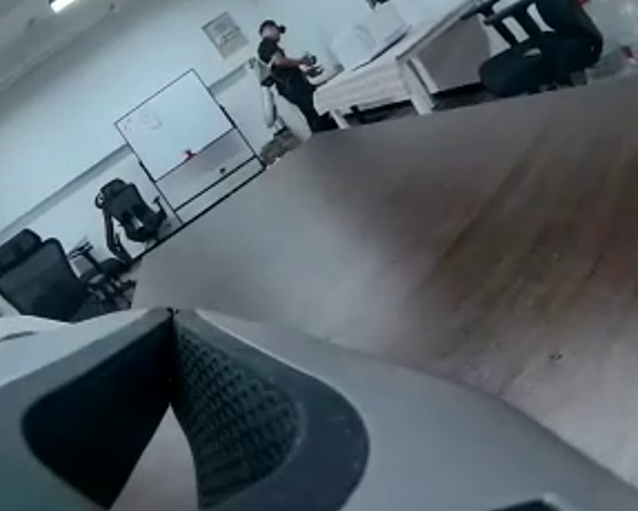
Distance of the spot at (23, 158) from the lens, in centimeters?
The depth is 298.2 cm.
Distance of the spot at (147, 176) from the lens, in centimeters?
The depth is 348.5 cm.
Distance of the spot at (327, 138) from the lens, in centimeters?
The depth is 106.6 cm.
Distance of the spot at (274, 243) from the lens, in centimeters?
The depth is 66.1 cm.
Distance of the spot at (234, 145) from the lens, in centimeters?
The depth is 405.3 cm.
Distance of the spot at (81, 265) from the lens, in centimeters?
The depth is 332.2 cm.
